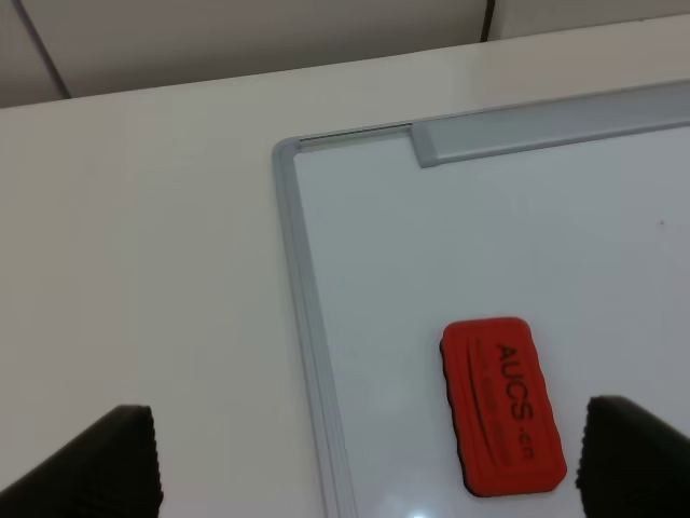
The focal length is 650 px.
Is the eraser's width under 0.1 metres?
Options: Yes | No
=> Yes
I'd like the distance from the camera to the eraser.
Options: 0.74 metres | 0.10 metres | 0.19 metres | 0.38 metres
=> 0.38 metres
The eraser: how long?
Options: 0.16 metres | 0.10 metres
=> 0.10 metres
